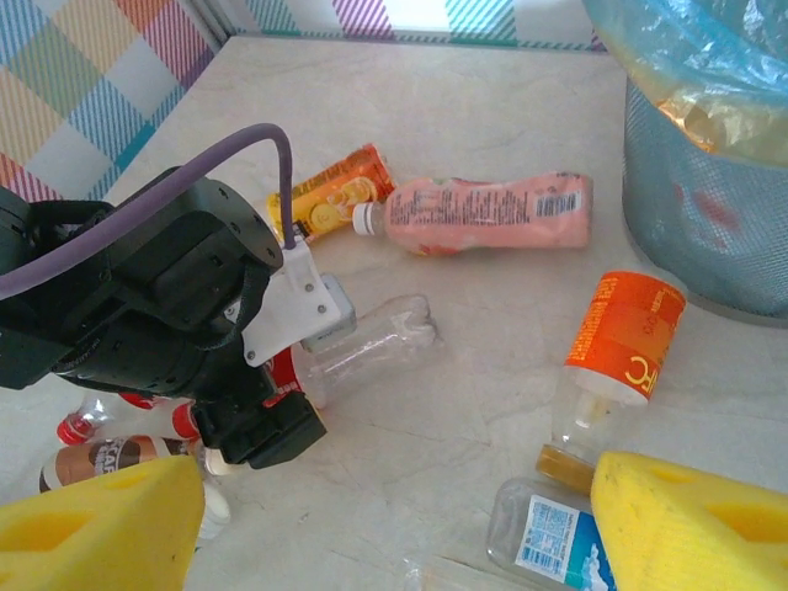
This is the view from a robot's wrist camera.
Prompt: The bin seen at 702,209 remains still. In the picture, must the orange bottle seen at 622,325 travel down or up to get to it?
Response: Up.

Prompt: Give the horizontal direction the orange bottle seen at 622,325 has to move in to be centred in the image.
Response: Left.

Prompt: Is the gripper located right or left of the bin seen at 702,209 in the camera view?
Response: Left.

